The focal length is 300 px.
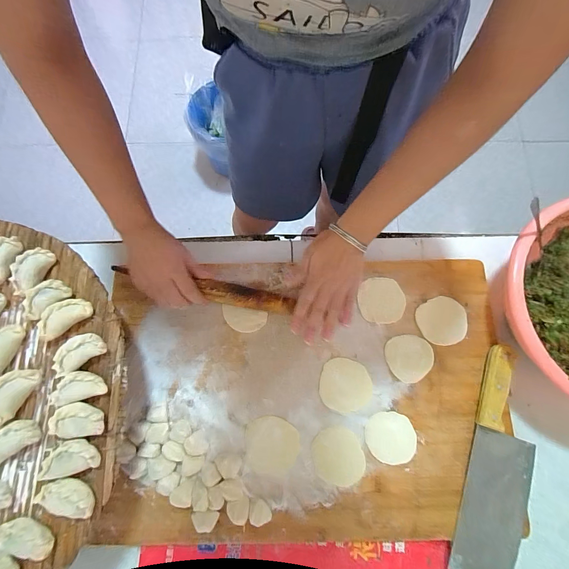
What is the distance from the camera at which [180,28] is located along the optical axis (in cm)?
140.7

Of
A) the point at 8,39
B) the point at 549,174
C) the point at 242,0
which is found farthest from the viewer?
the point at 549,174

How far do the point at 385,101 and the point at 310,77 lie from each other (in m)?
0.101

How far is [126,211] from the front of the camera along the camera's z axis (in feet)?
1.286

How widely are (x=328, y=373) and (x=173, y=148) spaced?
130.7 centimetres

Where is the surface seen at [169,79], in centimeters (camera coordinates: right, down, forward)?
(-54.8, -97.6, 141.3)

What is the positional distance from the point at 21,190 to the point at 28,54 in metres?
1.434

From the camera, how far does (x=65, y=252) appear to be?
360 millimetres

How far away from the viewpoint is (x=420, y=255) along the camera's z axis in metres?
0.489

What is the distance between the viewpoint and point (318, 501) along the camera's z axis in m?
0.383

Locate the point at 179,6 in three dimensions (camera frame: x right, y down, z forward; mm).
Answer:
(-489, -1288, 1376)

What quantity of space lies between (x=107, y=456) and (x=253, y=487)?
0.606 feet

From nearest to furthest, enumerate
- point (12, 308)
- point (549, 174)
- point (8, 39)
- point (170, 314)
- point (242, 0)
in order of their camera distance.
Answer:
point (242, 0) → point (8, 39) → point (12, 308) → point (170, 314) → point (549, 174)

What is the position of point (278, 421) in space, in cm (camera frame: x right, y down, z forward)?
(-0.9, 18.7, 40.4)

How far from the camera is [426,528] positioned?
37.3cm

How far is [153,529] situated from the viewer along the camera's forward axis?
0.378 meters

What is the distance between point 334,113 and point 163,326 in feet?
1.250

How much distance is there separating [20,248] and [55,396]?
18.4 centimetres

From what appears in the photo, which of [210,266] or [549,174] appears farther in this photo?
[549,174]

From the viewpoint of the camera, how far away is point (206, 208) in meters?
1.306

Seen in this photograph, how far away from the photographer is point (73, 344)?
0.314m

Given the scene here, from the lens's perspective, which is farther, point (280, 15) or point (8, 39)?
point (8, 39)
